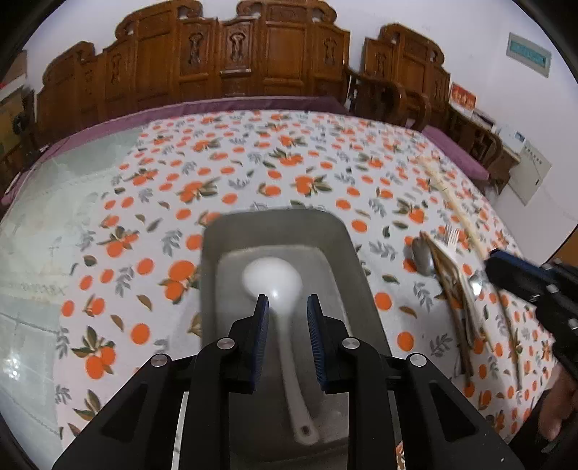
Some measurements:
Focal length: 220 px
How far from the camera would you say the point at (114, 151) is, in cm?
~35.2 cm

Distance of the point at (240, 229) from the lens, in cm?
~20.0 cm

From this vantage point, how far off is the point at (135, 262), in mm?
~203 mm

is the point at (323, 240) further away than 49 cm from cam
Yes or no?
No

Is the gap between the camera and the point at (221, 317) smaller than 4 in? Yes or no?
No

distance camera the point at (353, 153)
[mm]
~394 mm

